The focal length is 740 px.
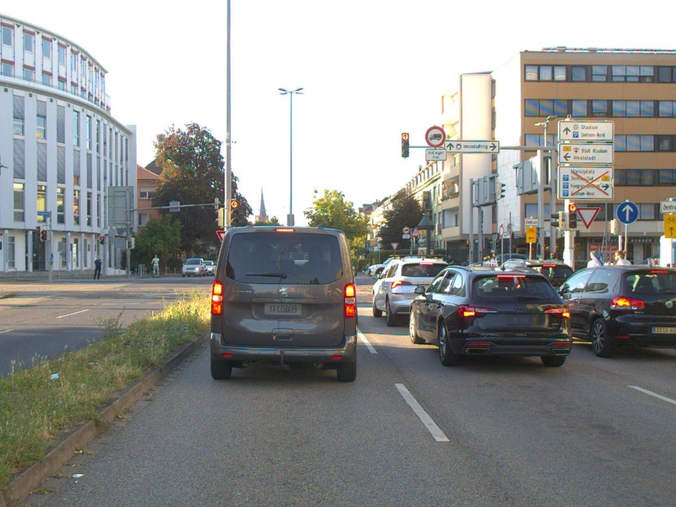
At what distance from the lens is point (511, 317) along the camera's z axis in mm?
10272

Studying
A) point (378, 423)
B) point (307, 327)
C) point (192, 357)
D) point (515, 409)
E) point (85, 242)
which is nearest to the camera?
point (378, 423)

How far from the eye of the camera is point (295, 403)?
7963 mm

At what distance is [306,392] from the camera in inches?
344

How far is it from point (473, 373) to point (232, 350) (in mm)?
3489

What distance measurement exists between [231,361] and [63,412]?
3.24m

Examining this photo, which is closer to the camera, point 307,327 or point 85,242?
point 307,327

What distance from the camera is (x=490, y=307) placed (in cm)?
1025

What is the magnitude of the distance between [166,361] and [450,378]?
3.79 metres

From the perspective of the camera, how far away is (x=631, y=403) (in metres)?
8.30

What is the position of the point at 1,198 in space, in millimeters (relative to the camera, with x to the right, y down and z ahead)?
(-28604, -4441, 62149)

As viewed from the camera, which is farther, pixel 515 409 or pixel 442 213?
pixel 442 213

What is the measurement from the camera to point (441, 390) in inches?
349

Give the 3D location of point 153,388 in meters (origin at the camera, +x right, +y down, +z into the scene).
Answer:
(-2.15, 1.50, 8.57)

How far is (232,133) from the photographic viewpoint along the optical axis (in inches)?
986

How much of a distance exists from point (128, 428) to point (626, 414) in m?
4.96

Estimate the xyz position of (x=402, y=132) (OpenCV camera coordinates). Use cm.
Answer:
(226, -404, 2624)

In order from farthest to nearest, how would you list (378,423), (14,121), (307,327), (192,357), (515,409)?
(14,121)
(192,357)
(307,327)
(515,409)
(378,423)

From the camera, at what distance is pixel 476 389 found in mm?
9116

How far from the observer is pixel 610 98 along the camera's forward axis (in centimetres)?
6492

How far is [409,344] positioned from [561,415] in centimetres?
611

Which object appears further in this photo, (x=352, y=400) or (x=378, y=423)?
(x=352, y=400)

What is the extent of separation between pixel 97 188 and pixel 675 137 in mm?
55544
